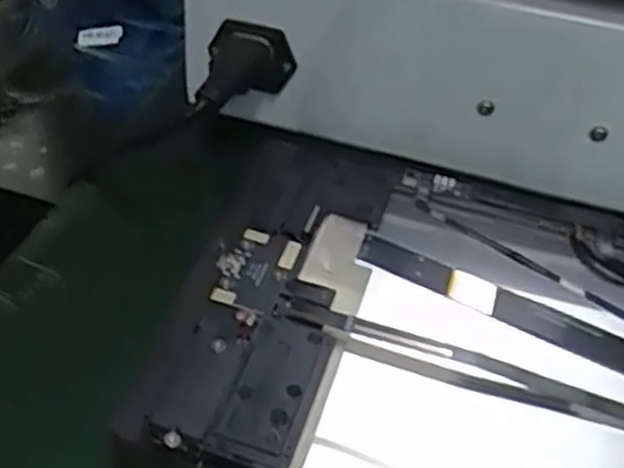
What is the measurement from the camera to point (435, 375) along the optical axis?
263 millimetres

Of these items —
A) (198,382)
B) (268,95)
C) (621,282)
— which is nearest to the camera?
(198,382)

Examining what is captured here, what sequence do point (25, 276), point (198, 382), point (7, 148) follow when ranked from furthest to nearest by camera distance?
point (7, 148), point (25, 276), point (198, 382)

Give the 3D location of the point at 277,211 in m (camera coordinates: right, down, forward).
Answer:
(-0.013, -0.008, 0.301)

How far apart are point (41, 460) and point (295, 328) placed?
99 millimetres

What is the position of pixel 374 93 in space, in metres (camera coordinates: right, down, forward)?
(0.028, -0.064, 0.385)

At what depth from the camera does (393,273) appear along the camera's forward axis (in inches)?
11.29

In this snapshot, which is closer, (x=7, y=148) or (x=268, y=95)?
(x=268, y=95)

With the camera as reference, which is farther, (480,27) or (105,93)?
(105,93)

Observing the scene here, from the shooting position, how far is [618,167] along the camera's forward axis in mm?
371

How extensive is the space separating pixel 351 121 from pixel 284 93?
3.6 centimetres

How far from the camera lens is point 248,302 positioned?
265 millimetres

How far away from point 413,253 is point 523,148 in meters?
0.114

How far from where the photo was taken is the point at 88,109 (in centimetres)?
48.6

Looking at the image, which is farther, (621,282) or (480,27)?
(480,27)

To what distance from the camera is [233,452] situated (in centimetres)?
22.3

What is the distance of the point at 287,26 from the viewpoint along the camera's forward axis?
1.235 ft

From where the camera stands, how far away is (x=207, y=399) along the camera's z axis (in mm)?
234

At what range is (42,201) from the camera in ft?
1.382

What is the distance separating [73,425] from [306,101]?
0.195m

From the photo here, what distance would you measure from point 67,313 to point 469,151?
0.646 ft

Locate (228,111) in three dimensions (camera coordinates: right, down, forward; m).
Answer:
(-0.043, -0.063, 0.419)
